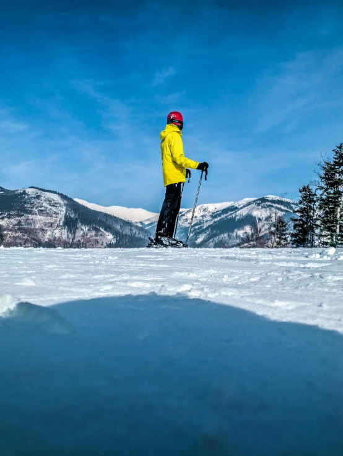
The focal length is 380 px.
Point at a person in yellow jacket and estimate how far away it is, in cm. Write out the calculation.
Pixel: (172, 178)
Edges: (167, 244), (178, 112)
Size in the image = sqrt((178 - 167)**2 + (244 - 112)**2) = 132 px
Actual size ~ 172.4 cm
Distance = focal length * actual size / size in the image = 380 * 172.4 / 132 = 496.3 cm
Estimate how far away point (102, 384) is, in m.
1.604
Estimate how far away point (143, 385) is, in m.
1.604
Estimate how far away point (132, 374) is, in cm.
163.4
